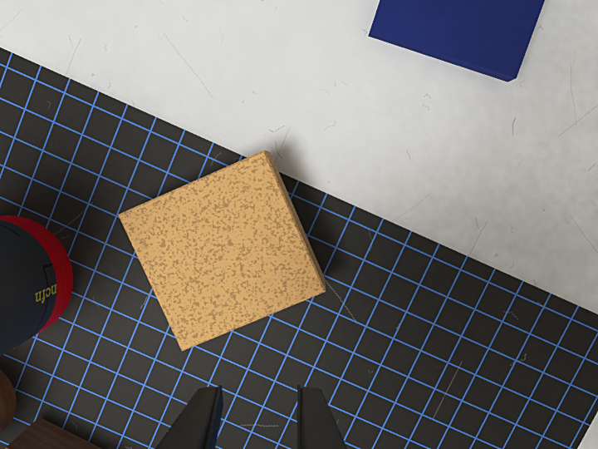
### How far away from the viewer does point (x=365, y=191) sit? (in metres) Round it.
Close to 0.23 metres.

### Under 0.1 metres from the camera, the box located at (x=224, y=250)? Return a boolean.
false

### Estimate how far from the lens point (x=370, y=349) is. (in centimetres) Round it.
The depth is 23 centimetres.

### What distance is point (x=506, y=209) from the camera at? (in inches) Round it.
9 inches or so.

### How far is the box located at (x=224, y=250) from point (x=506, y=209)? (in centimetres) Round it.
About 13 centimetres, straight-line.

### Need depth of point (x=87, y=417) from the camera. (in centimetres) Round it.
Roughly 24 centimetres.

